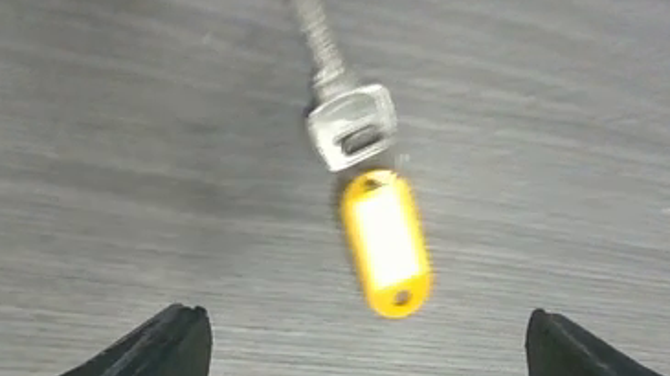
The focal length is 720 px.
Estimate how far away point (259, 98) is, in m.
0.200
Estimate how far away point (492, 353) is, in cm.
24.5
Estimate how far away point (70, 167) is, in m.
0.188
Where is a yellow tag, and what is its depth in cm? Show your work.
Position in the image: (379, 215)
Edges: (369, 173), (405, 316)
Apparent size = √((405 - 369)² + (316 - 173)²) = 147 px
True size ≈ 4.6 cm
Depth = focal length × true size / apparent size = 720 × 4.6 / 147 = 22.5 cm
